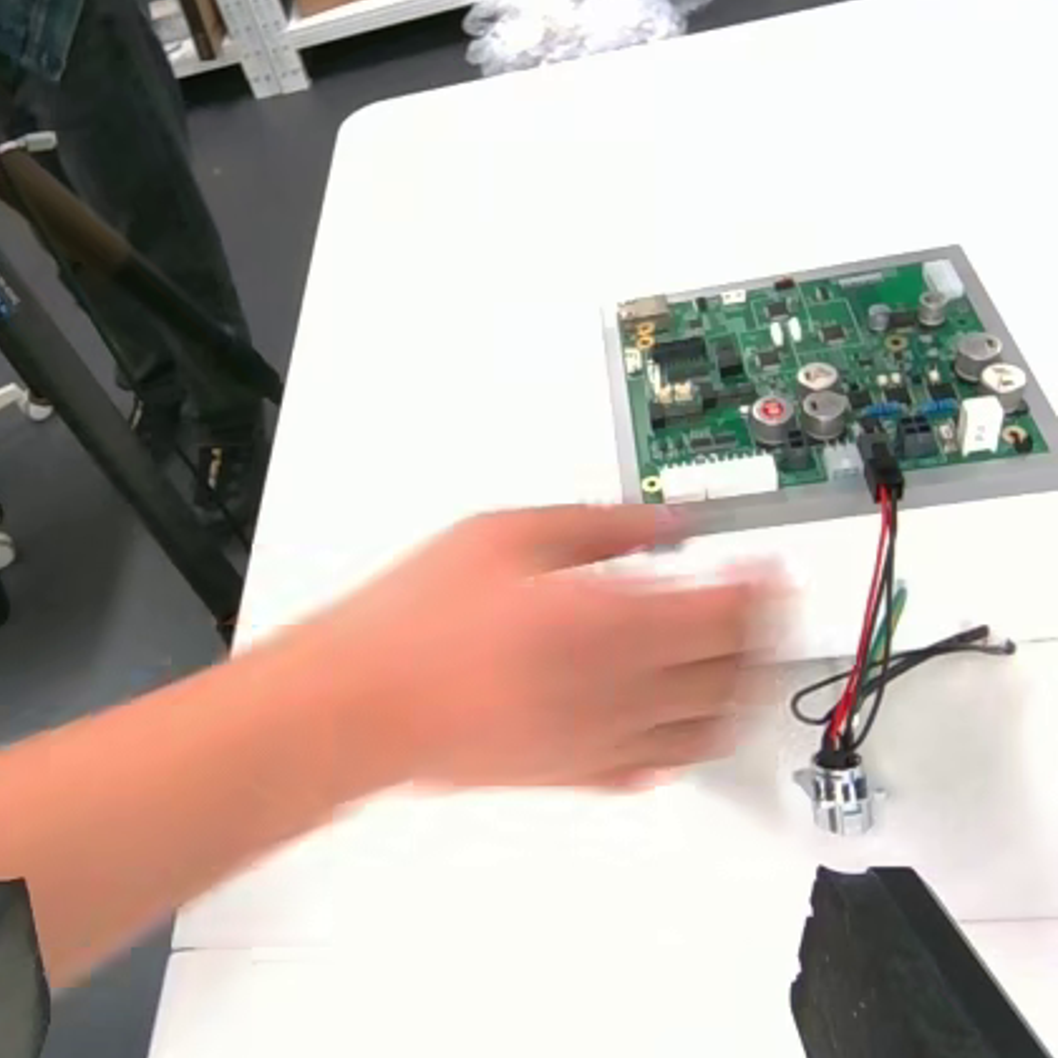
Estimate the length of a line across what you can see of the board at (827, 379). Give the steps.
True size ≈ 15.8 cm
Edges: (630, 406), (954, 362)
Size in the image = √((954 - 630)² + (406 - 362)²) = 327 px
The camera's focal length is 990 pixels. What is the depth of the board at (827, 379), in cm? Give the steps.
Distance = focal length · true size / size in the image = 990 · 15.8 / 327 = 47.8 cm
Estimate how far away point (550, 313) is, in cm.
80.1
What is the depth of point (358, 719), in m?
0.30
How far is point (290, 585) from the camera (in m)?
0.67
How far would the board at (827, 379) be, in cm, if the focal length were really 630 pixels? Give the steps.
Distance = focal length · true size / size in the image = 630 · 15.8 / 327 = 30.4 cm
